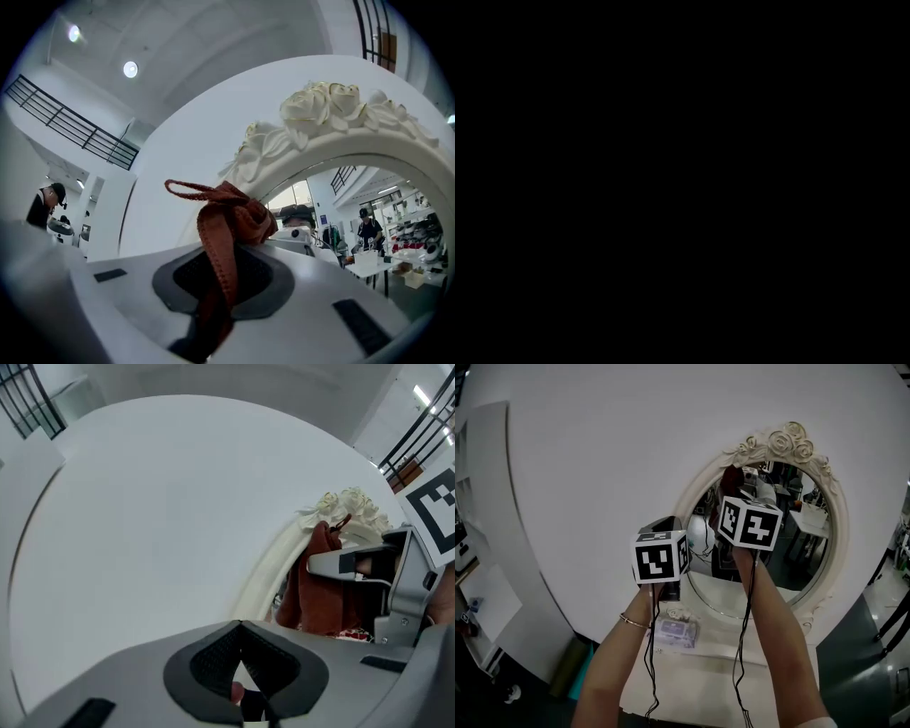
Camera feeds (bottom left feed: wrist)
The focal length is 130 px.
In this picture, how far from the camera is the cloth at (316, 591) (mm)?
134 mm

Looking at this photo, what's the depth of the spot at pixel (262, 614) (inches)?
5.7 in

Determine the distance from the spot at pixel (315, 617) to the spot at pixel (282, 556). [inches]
3.4 in

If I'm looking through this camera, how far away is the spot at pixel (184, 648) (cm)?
6.1 cm

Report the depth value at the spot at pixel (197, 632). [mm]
80 mm

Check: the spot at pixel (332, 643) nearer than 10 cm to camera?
Yes

